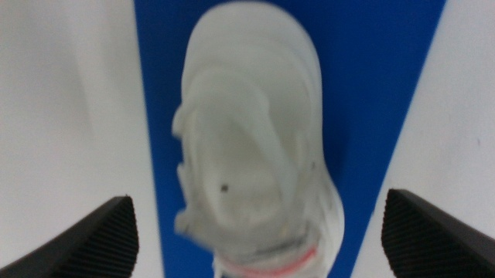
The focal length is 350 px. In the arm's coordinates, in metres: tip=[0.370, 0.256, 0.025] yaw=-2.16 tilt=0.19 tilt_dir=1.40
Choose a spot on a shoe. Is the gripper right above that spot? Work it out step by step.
Shoe: at (255, 147)
Going straight down, the gripper lands at: (268, 213)
Gap right in the picture: about -0.006 m
Gap up in the picture: about 0.025 m
Picture right, in the arm's axes = (cos(yaw), sin(yaw)) = (cos(-2.16), sin(-2.16)) = (-0.556, -0.831)
Picture up, in the arm's axes = (-sin(yaw), cos(yaw)) = (0.831, -0.556)
Move = gap right * picture right + gap up * picture up = -0.006 * (-0.556, -0.831) + 0.025 * (0.831, -0.556) = (0.024, -0.009) m
New position = tip + move = (0.370, 0.256) + (0.024, -0.009) = (0.394, 0.247) m
Distance to move = sqrt(0.024^2 + (-0.009)^2) = 0.026 m
Lined up (within 0.02 m)? 0.026 >= 0.02, so no
